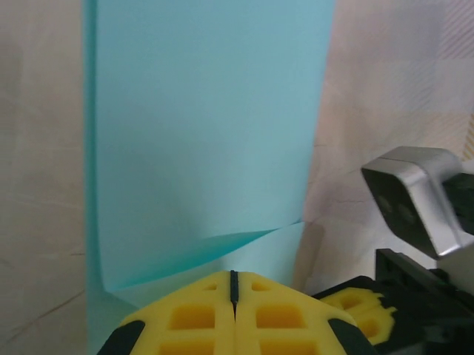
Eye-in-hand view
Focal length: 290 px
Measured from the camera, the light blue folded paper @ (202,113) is 0.09 m away.
